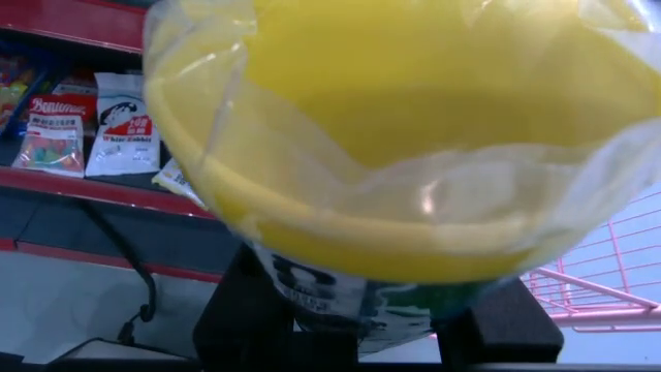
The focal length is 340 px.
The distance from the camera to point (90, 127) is 67 centimeters.
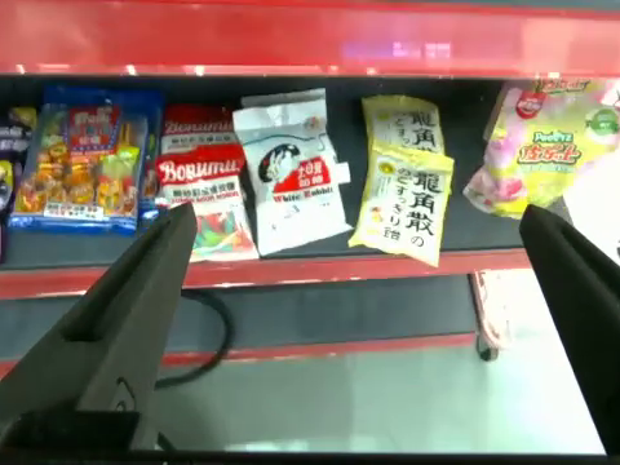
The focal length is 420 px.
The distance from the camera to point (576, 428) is 101 centimeters.
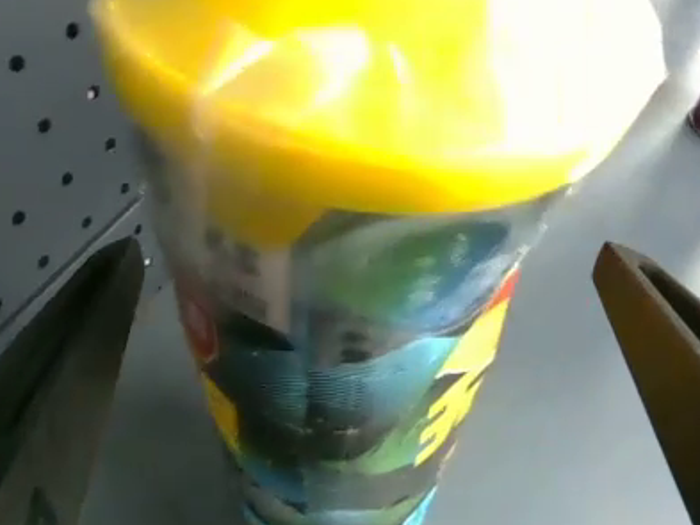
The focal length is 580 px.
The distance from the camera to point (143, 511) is 23 centimeters.
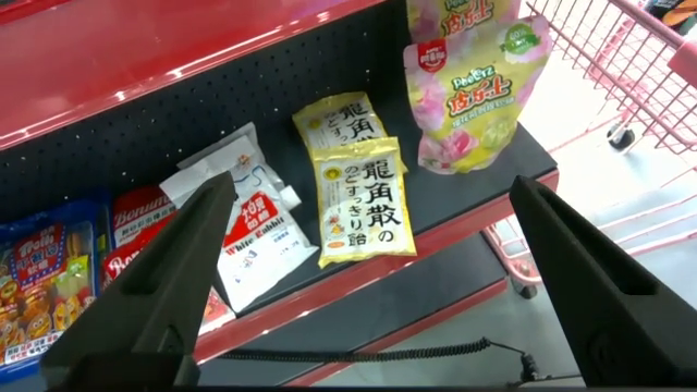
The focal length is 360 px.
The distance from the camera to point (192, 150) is 58 centimeters.
